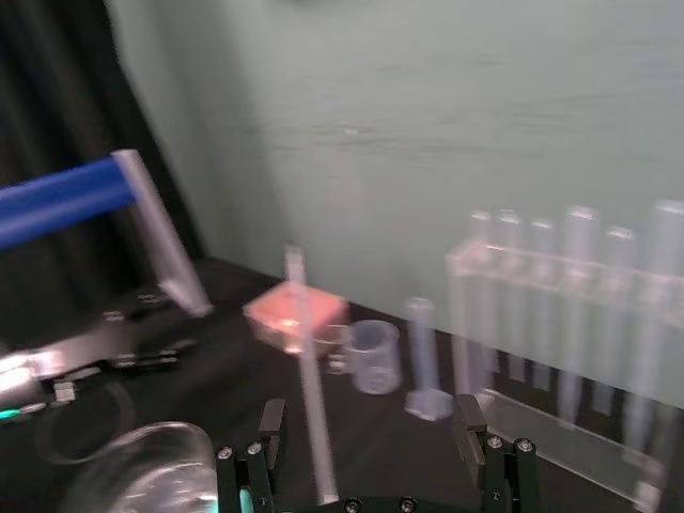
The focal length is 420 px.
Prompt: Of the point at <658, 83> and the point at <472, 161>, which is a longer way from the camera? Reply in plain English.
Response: Between the point at <472, 161> and the point at <658, 83>, the one that lies farther from the camera is the point at <472, 161>.

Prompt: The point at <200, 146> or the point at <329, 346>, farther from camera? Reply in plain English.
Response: As for the point at <200, 146> and the point at <329, 346>, the farther away is the point at <200, 146>.

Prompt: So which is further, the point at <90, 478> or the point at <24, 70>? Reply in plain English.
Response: In this photo, of the point at <90, 478> and the point at <24, 70>, the more distant one is the point at <24, 70>.

